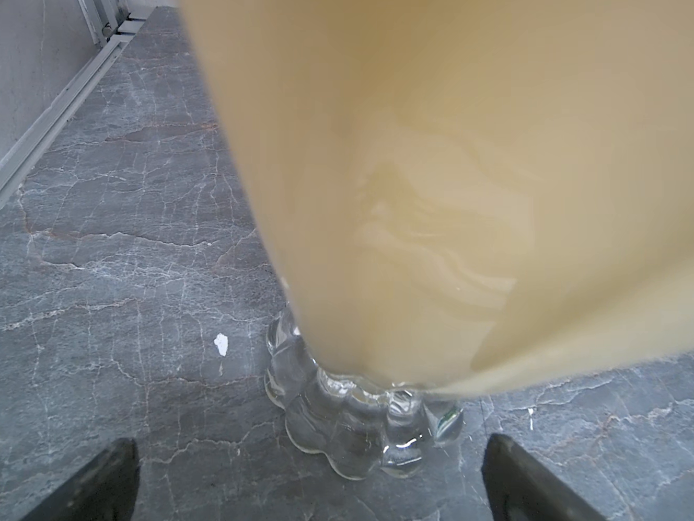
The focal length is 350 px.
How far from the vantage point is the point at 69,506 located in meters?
0.065

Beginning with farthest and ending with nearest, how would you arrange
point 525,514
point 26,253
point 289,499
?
point 26,253, point 289,499, point 525,514

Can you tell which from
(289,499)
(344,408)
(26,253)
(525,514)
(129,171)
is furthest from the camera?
(129,171)

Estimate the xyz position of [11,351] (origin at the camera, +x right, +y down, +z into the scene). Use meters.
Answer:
(-0.156, 0.040, 0.146)

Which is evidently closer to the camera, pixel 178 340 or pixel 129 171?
pixel 178 340

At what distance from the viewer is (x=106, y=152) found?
0.225 m

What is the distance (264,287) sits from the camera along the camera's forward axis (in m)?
0.181

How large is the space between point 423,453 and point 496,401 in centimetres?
4.1

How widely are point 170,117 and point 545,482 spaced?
28.5 centimetres

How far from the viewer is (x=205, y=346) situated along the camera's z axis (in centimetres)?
16.0

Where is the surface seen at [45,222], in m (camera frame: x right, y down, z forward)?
(-0.177, -0.021, 0.187)

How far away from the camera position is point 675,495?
15.3 centimetres

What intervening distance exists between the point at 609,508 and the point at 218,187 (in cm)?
23.7

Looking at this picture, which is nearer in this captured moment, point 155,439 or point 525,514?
point 525,514

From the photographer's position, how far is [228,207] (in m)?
0.209

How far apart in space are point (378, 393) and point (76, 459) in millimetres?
126

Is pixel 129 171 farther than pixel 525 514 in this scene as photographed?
Yes

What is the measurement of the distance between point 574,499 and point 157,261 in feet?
0.620

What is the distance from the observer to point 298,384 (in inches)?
6.12

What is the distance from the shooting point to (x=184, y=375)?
151mm

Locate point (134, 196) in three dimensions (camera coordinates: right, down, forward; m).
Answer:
(-0.133, -0.037, 0.205)

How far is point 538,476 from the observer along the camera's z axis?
0.265 feet

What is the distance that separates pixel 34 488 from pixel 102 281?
88 millimetres
